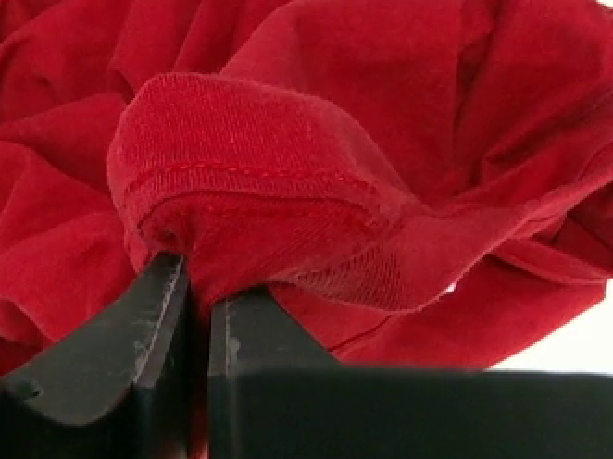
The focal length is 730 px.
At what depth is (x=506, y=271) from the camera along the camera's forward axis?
0.922 feet

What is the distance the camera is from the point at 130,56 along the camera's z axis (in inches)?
9.69

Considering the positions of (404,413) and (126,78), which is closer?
(404,413)

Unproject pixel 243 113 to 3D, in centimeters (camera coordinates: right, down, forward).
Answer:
(-1.1, -2.0, 12.4)

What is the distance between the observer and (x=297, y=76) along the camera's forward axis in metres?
0.21

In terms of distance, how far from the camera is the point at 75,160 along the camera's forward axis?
241 mm

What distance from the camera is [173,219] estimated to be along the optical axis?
0.390ft

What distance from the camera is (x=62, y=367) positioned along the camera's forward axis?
2.95 inches

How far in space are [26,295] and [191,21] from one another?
0.11m

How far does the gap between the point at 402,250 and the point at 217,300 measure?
50mm

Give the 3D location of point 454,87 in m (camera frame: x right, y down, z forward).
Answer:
(0.048, -0.047, 0.241)

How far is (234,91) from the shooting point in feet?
0.41

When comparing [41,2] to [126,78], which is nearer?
[126,78]

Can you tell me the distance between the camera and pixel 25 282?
0.671 ft

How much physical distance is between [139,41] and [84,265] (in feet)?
0.29

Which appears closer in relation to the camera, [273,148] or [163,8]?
[273,148]

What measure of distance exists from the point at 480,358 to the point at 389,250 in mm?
157
